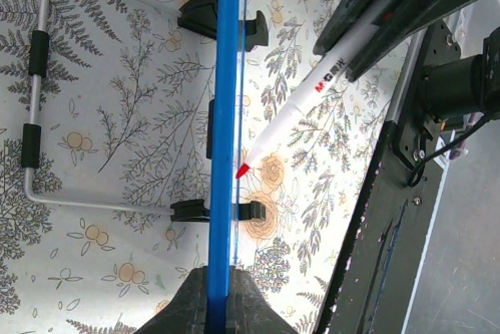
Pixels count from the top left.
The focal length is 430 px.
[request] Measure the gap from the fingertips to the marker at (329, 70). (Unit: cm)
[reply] 8.9 cm
